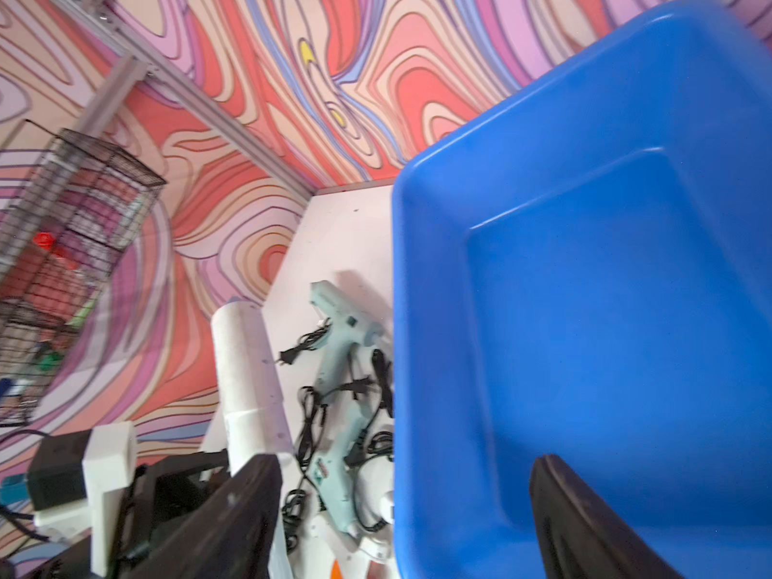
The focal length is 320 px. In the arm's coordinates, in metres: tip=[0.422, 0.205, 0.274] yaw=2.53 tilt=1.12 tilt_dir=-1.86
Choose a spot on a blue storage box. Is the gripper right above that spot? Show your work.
Blue storage box: at (644, 232)
Spot straight below the gripper: (578, 496)
Offset right in the picture: about 0.118 m
Offset up in the picture: about 0.216 m
Picture right, in the arm's axes = (cos(yaw), sin(yaw)) = (cos(2.53), sin(2.53)) = (-0.819, 0.574)
Picture up, in the arm's axes = (-sin(yaw), cos(yaw)) = (-0.574, -0.819)
Move = offset right * picture right + offset up * picture up = 0.118 * (-0.819, 0.574) + 0.216 * (-0.574, -0.819) = (-0.221, -0.109) m
Target = tip + move = (0.422, 0.205) + (-0.221, -0.109) = (0.201, 0.096) m
Distance to move = sqrt((-0.221)^2 + (-0.109)^2) = 0.246 m
Lined up (within 0.02 m)? 0.246 >= 0.02, so no
